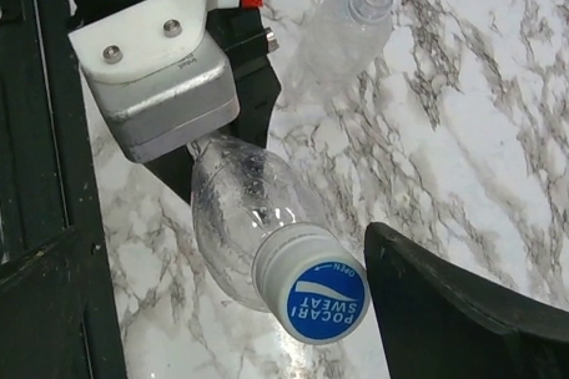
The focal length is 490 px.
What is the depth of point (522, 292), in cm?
53.4
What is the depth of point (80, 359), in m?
0.485
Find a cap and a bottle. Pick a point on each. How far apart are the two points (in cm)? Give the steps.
Cap: at (311, 283), depth: about 13.7 cm
Bottle: at (272, 256), depth: about 15.0 cm
Gap across the image: about 1.2 cm
Depth gap = 15.0 - 13.7 = 1.3 cm
Distance = sqrt(gap across the image^2 + depth gap^2) = sqrt(1.2^2 + 1.3^2) = 1.8 cm
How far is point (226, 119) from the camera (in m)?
0.161
